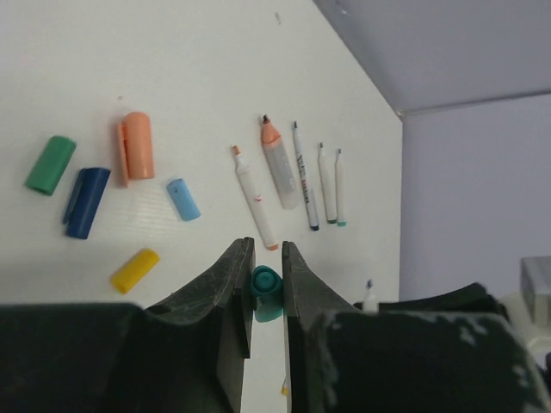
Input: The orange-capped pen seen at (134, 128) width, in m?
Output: 0.018 meters
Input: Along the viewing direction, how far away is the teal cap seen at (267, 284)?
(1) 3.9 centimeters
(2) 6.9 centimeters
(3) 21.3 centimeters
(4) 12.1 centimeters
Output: 4
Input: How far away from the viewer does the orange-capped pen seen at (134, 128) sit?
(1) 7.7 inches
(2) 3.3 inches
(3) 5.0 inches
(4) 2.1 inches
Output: 1
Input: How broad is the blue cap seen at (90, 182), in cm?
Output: 1.5 centimeters
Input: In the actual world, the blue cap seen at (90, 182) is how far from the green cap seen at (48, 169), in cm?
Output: 2.1 centimeters
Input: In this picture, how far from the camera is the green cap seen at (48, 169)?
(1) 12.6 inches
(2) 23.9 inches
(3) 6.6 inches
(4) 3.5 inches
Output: 3
